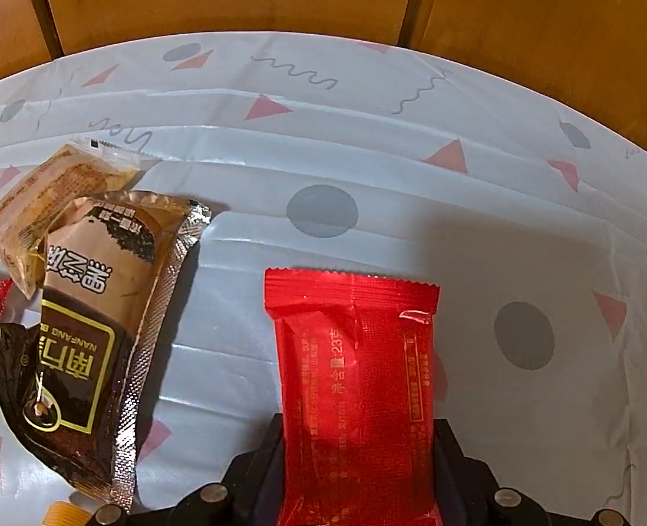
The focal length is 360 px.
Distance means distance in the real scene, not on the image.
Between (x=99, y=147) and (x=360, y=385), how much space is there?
0.186m

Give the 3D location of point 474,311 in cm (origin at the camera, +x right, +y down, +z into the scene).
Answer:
(6.2, 1.8, 13.9)

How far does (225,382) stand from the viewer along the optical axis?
0.119 metres

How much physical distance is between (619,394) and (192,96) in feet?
0.951

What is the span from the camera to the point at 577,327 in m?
0.139

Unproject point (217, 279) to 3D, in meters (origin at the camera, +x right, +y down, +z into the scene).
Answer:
(-0.042, 0.006, 0.139)

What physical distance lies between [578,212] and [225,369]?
8.20 inches

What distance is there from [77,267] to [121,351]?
0.111 feet

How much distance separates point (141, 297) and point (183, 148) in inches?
3.61

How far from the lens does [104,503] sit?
9.0cm

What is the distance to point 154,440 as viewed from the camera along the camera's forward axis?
0.348 ft

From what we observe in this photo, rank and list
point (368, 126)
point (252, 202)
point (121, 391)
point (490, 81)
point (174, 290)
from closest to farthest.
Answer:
point (121, 391)
point (174, 290)
point (252, 202)
point (368, 126)
point (490, 81)

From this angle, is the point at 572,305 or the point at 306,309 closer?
the point at 306,309

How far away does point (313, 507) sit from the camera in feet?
0.289

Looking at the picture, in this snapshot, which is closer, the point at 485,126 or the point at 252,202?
the point at 252,202

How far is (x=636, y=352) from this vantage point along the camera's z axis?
0.134 m

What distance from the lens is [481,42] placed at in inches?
9.77

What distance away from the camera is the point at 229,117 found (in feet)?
0.625

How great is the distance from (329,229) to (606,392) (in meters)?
0.150

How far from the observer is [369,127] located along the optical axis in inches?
7.58

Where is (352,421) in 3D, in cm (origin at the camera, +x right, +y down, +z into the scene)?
(0.8, 4.7, 10.1)

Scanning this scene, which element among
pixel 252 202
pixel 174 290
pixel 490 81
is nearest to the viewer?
pixel 174 290

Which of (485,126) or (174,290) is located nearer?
(174,290)
